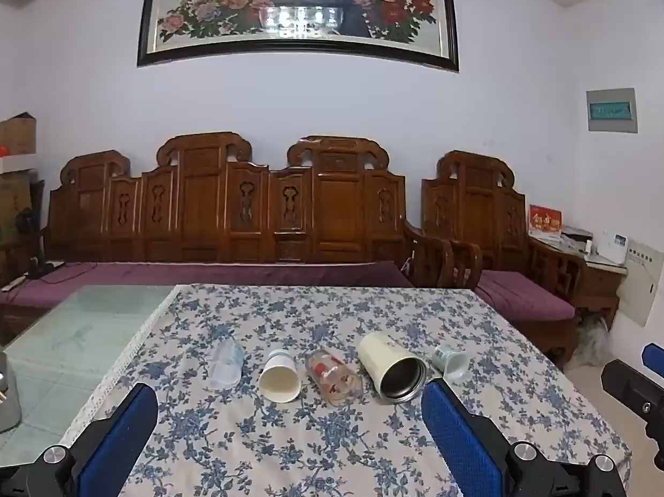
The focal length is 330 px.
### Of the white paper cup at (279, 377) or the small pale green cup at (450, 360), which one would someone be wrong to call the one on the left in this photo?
the small pale green cup

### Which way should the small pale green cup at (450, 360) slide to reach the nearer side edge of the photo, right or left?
right

